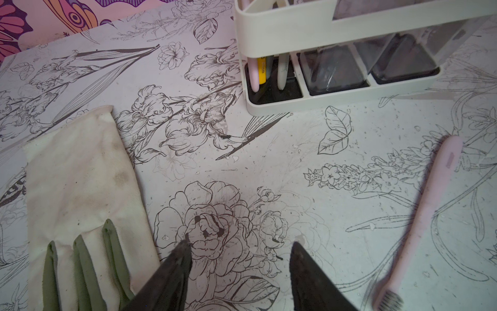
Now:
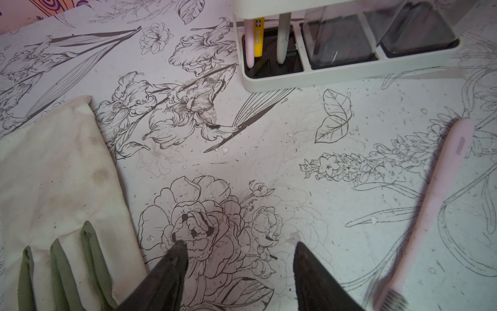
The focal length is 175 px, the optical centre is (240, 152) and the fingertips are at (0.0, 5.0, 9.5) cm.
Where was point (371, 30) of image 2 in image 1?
[362, 60]
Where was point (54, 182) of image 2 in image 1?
[78, 183]
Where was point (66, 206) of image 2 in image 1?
[89, 205]
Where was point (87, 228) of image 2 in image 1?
[108, 226]
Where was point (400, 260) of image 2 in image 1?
[396, 263]
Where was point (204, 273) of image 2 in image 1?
[215, 271]
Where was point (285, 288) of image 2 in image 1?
[290, 287]
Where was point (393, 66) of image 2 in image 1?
[384, 92]
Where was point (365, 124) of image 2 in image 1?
[364, 138]
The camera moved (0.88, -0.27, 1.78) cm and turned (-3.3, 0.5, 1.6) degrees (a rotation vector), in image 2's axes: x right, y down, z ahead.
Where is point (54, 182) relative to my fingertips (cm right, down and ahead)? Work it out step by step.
Same point in image 1: (78, 183)
Lens distortion: small
Without the rotation = (78, 183) rotated by (3.3, -0.5, -1.6) degrees = (77, 177)
Shift in x = 77 - 54 = 23 px
Pixels from centre = 77 - 240 = -163 px
Depth = (focal length · move right - pixels from centre · move ahead) / shift = (175 · 0.88 - (-163) · 1.78) / 23 = (154 - (-290.14)) / 23 = 444.14 / 23 = 19.3 cm
Right of the camera = (x - centre x) · depth / focal length = (54 - 240) · 19.3 / 175 = -20.5 cm
Down from the camera = (y - centre y) · depth / focal length = (182 - 152) · 19.3 / 175 = 3.3 cm
From the fingertips = (right, down, depth) - fingertips = (-20.5, 3.3, 19.3) - (0.0, 5.0, 9.5) = (-20.5, -1.7, 9.8) cm
Between the fingers? no
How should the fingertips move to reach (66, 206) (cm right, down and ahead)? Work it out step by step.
Same point in image 1: (89, 205)
Lens distortion: small
Without the rotation = (89, 205) rotated by (3.3, -0.5, -1.6) degrees = (90, 199)
Shift in x = 90 - 66 = 24 px
Pixels from centre = 90 - 240 = -150 px
Depth = (focal length · move right - pixels from centre · move ahead) / shift = (175 · 0.88 - (-150) · 1.78) / 24 = (154 - (-267)) / 24 = 421 / 24 = 17.5 cm
Right of the camera ≈ -17.5 cm
Down from the camera ≈ 5.1 cm
From the fingertips = (right, down, depth) - fingertips = (-17.5, 5.1, 17.5) - (0.0, 5.0, 9.5) = (-17.5, 0.1, 8.0) cm
Between the fingers? no
